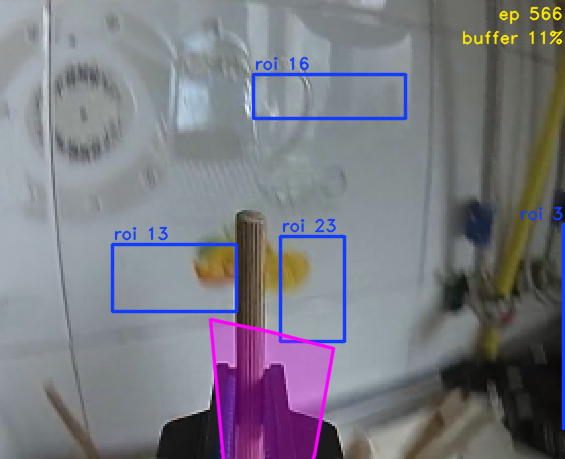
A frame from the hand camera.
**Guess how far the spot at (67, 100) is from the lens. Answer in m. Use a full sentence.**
The spot at (67, 100) has a depth from the camera of 0.289 metres.

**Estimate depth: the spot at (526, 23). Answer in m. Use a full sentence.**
In camera coordinates, the spot at (526, 23) has a depth of 0.474 metres.

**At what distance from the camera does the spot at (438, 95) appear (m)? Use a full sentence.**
The estimated depth of the spot at (438, 95) from the camera is 0.432 metres.

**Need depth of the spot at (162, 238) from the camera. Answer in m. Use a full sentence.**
The distance from the camera to the spot at (162, 238) is 0.341 metres.

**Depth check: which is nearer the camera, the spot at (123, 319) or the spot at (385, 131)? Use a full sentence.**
In this photo, of the spot at (123, 319) and the spot at (385, 131), the one closer to the camera is the spot at (123, 319).

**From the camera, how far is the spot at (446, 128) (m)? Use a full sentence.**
In camera coordinates, the spot at (446, 128) has a depth of 0.444 metres.

